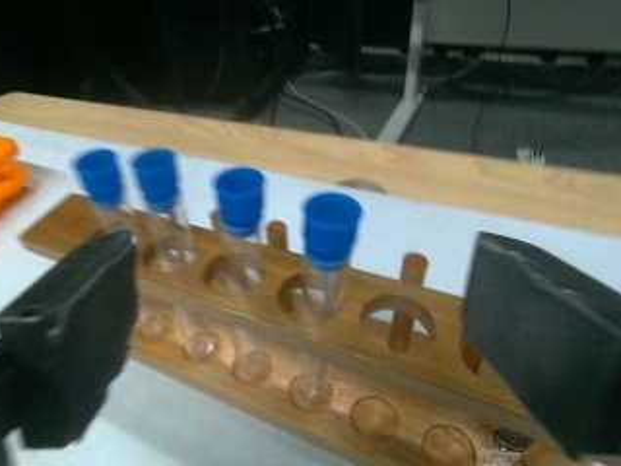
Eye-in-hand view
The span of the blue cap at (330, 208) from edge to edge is 0.5 inches.
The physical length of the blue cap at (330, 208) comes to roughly 0.9 inches.
